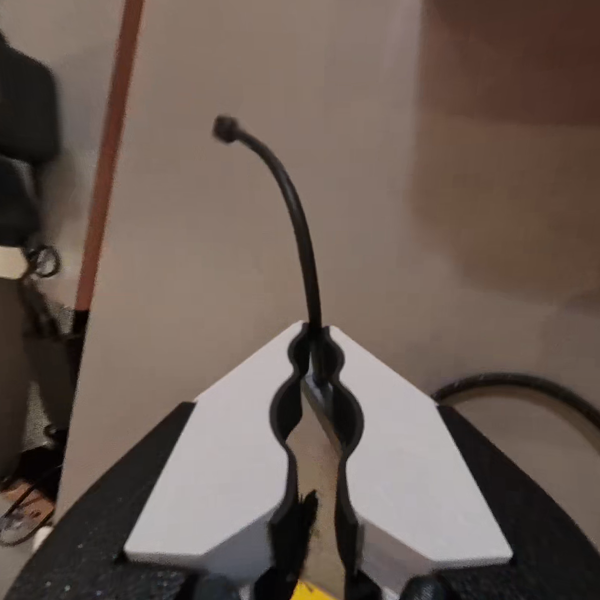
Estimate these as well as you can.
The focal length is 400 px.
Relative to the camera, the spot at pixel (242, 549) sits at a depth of 6.1 cm.
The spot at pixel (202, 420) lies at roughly 8.8 cm from the camera.
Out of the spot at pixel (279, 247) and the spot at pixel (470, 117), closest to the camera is the spot at pixel (470, 117).
